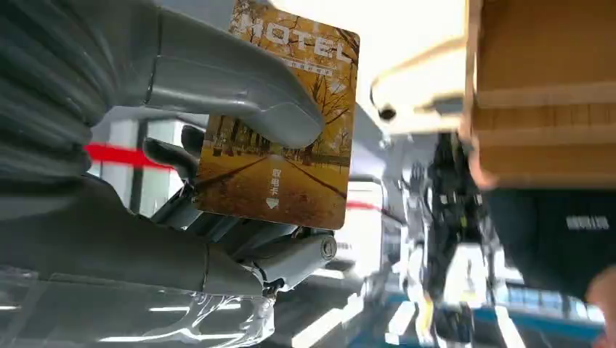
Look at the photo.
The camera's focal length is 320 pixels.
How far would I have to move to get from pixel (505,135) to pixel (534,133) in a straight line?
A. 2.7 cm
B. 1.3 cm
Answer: B
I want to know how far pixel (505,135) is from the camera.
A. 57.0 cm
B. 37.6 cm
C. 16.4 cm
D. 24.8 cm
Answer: C
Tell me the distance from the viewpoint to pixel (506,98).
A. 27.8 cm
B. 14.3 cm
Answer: B
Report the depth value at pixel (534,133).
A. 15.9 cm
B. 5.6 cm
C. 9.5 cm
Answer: A
